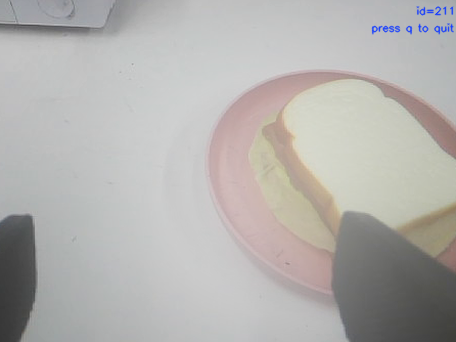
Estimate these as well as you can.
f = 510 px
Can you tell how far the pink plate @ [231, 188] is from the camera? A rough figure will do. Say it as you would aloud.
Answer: Forty centimetres.
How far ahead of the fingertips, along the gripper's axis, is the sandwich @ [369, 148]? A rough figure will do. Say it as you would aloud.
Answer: Twenty-four centimetres.
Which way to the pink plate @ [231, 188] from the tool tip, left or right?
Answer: Right.
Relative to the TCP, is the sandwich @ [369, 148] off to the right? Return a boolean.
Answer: True
